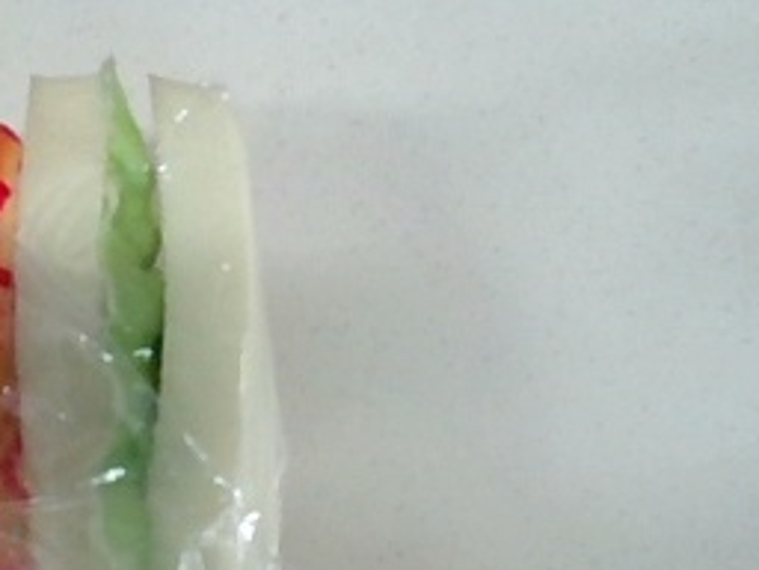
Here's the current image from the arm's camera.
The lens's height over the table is 21.4 centimeters.
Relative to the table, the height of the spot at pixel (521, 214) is 0.0 centimeters.
